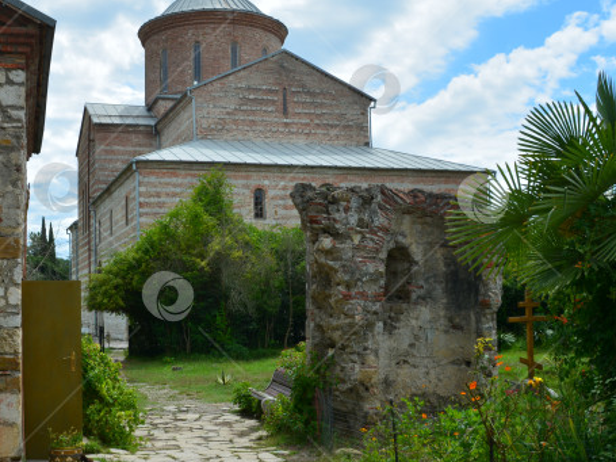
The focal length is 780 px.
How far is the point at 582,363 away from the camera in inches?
278

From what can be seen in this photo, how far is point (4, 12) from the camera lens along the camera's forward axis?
715 centimetres

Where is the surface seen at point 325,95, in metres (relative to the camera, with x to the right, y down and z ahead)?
(0.68, -5.38, 31.09)

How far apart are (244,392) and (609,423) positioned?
7193mm

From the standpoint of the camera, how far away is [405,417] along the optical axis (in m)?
7.61

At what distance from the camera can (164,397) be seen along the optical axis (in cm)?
1475

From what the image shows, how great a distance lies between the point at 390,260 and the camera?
34.5ft

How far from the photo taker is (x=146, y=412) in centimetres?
1271

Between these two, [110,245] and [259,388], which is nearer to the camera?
[259,388]

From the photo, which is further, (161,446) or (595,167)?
(161,446)

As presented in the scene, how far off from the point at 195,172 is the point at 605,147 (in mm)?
20772

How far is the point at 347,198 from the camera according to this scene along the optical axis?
31.8 ft

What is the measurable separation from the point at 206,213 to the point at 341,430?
48.3ft

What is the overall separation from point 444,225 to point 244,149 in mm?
19046

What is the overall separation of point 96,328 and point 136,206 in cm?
621

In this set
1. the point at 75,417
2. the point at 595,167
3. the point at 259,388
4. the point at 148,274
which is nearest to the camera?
the point at 595,167

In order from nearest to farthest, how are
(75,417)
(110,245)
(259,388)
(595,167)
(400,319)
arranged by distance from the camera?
1. (595,167)
2. (75,417)
3. (400,319)
4. (259,388)
5. (110,245)

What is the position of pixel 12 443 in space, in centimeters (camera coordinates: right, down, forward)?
(-267, 192, 692)

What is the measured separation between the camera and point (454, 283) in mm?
10529

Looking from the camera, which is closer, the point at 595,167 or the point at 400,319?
the point at 595,167

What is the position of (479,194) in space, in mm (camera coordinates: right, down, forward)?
(1661, -359, 7759)

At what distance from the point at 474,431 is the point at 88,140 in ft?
105

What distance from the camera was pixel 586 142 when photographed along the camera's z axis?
22.5 ft
